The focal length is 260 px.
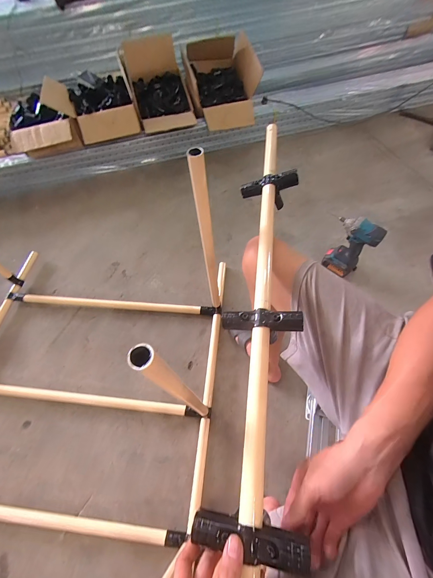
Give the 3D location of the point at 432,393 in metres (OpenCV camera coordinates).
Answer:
(0.253, 0.123, 0.306)

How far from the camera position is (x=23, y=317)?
1014mm

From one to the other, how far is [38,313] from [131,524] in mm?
784

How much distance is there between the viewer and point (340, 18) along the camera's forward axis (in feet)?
6.282

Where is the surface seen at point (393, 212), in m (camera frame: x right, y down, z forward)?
(0.827, -0.360, 1.219)

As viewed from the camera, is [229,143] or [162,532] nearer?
[162,532]

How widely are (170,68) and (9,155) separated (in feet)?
3.381

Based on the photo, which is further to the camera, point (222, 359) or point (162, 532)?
point (222, 359)

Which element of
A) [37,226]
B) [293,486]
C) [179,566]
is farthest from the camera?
[37,226]

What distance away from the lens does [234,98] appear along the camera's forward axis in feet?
4.370

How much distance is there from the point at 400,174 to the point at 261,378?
146.2cm

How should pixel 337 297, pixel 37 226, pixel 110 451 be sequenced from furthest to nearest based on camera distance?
1. pixel 37 226
2. pixel 110 451
3. pixel 337 297

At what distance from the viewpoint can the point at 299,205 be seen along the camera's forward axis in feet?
4.291

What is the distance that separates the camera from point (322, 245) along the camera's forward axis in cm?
115.4

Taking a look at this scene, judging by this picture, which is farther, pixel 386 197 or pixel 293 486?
pixel 386 197

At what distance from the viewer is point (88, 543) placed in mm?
670

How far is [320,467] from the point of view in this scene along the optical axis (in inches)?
12.48

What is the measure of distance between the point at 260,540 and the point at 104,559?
634 mm

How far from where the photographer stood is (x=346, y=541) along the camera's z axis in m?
0.310

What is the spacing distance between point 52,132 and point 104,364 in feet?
3.350

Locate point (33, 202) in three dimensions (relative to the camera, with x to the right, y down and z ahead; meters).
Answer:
(-0.901, -0.423, 1.281)

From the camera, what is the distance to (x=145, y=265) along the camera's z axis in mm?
1109

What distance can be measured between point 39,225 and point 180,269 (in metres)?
0.729
